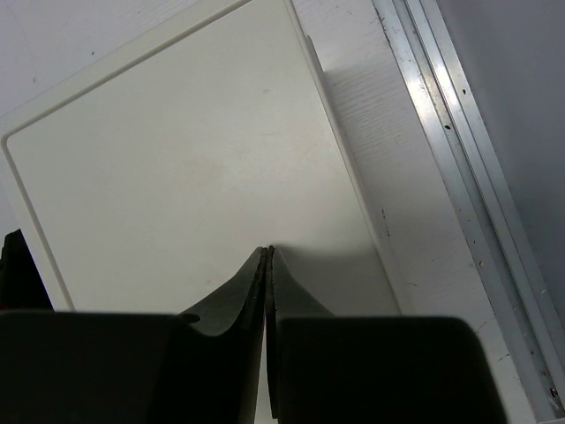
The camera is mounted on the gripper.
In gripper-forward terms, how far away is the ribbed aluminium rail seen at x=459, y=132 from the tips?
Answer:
The forward distance from the fingertips along the approach axis to the ribbed aluminium rail seen at x=459, y=132 is 6.2 inches.
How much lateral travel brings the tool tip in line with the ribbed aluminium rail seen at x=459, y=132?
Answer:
Centering the tool tip on the ribbed aluminium rail seen at x=459, y=132 calls for a sideways translation of 6.1 inches right.
